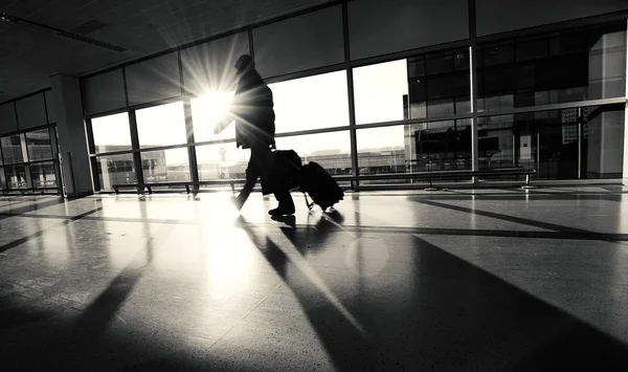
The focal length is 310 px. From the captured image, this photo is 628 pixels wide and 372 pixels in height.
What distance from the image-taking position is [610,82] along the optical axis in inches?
280

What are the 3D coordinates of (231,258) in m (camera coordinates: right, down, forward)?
(-0.71, 0.62, 2.63)

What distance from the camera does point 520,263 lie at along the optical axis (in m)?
2.10

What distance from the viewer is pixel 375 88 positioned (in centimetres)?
700

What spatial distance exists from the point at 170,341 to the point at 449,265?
177cm

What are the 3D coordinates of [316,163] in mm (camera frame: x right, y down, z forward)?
(38, -319, 4453)

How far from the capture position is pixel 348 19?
6664 mm

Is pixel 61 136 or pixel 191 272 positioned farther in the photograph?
pixel 61 136

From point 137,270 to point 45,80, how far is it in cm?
1201

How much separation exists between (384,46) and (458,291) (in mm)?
5919

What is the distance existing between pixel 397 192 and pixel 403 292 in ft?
15.2

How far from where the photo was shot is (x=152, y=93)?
9227 millimetres

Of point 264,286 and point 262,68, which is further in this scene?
point 262,68

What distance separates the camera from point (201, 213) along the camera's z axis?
509cm

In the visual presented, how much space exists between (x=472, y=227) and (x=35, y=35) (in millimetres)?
9917

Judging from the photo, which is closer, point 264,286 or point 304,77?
point 264,286

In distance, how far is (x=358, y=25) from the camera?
6590mm

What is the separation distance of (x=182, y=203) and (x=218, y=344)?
563 cm

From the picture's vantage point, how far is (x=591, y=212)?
346cm

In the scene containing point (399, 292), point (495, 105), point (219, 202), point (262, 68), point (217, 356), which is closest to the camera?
point (217, 356)

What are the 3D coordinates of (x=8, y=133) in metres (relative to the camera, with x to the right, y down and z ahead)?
(-13.05, -2.24, 13.11)

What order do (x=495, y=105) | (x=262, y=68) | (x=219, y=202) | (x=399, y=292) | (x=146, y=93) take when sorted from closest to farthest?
(x=399, y=292) < (x=219, y=202) < (x=262, y=68) < (x=146, y=93) < (x=495, y=105)

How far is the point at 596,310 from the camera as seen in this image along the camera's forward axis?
144 cm
